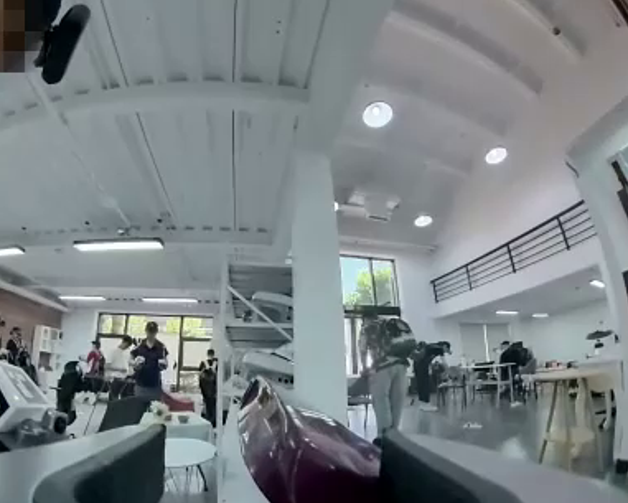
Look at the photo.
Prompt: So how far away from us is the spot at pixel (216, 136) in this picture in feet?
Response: Approximately 6.3 ft.

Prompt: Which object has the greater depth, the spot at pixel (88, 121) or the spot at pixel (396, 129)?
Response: The spot at pixel (396, 129) is further.

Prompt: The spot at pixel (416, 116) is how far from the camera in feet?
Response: It's 18.0 ft away.

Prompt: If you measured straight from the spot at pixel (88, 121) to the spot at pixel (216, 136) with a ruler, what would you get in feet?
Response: I get 3.5 ft.

